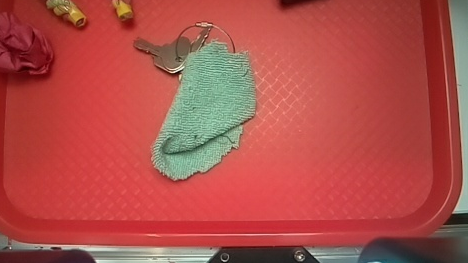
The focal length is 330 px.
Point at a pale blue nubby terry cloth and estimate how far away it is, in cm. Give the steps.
Location: (207, 112)
Opposite edges: (185, 179), (233, 53)
Size in the image = sqrt((233 - 185)^2 + (179 - 53)^2) = 135 px
Real size ≈ 12.2 cm
Distance from the camera = focal length * real size / size in the image = 330 * 12.2 / 135 = 29.8 cm
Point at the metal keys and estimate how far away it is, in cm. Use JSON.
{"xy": [171, 49], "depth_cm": 30.4}
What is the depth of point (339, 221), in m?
0.29
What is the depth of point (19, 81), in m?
0.31
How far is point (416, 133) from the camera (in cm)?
29.7
